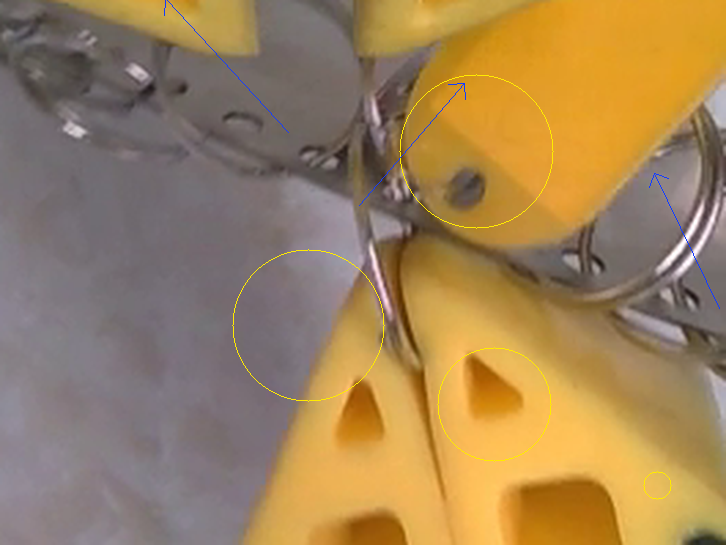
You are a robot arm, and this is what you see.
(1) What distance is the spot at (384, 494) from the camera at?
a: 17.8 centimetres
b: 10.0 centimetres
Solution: b
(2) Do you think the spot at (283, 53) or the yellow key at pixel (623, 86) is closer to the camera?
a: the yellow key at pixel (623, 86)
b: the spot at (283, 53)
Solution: a
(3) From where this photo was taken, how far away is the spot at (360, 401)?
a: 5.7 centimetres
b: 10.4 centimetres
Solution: b
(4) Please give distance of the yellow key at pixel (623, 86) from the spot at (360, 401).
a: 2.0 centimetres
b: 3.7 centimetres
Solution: b
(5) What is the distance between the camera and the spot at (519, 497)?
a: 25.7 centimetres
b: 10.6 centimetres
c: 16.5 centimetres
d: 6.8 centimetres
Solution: b
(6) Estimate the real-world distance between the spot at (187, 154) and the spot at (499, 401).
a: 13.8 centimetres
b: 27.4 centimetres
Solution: b
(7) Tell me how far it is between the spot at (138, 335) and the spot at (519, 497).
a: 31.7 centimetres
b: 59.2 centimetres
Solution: a
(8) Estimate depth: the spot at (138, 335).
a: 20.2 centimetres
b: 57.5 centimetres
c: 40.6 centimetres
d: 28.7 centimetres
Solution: c
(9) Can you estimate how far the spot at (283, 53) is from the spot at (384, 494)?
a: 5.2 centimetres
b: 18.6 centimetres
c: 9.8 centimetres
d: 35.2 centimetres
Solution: a
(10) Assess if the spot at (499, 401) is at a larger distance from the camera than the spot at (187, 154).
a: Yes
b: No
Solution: b
